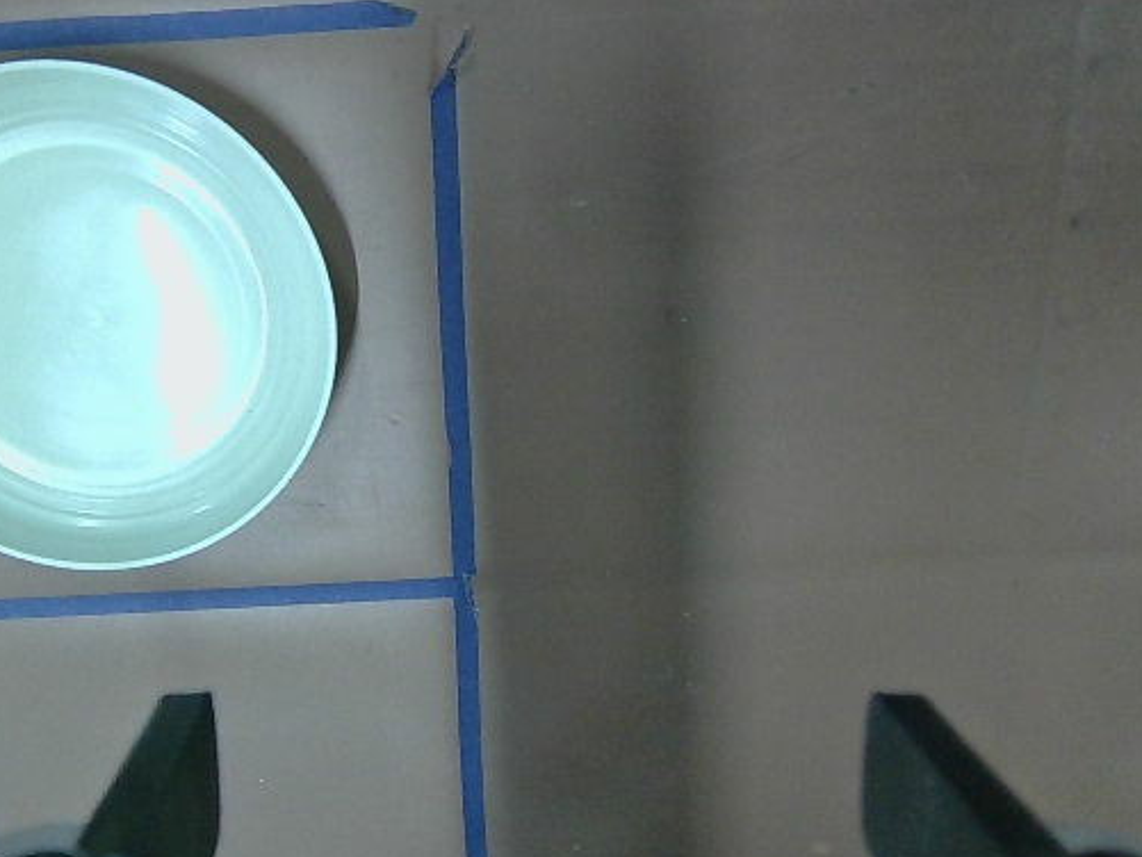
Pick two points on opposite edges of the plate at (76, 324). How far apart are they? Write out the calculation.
True size ≈ 19.8 cm
Edges: (75, 62), (75, 566)
Apparent size = 566 - 62 = 504 px
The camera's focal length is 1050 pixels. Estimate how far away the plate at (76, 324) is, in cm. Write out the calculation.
Depth = focal length × true size / apparent size = 1050 × 19.8 / 504 = 41.2 cm
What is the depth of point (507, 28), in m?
0.390
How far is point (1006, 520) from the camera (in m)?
0.451
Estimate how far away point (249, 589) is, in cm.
45.6
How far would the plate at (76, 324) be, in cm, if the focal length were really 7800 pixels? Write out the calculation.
Depth = focal length × true size / apparent size = 7800 × 19.8 / 504 = 306.4 cm
